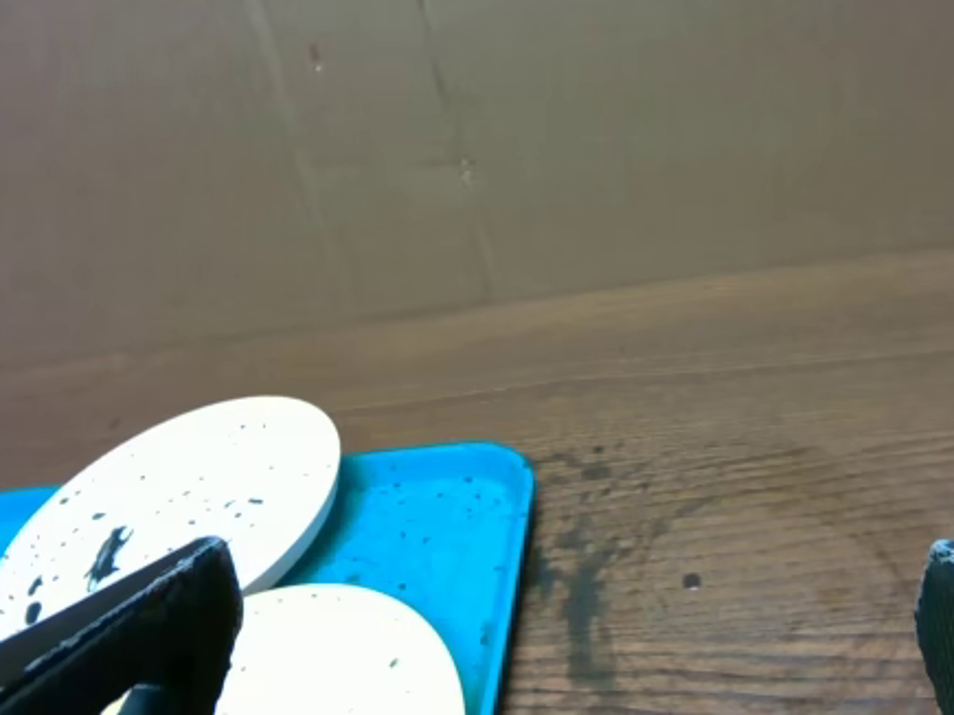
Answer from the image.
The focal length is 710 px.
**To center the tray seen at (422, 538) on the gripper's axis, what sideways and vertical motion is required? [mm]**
82 millimeters left, 191 millimeters down

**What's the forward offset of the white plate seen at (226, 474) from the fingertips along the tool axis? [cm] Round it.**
28 centimeters

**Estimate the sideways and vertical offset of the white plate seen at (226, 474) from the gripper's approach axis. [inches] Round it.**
9 inches left, 8 inches down

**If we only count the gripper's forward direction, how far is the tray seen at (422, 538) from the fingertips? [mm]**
221 millimeters

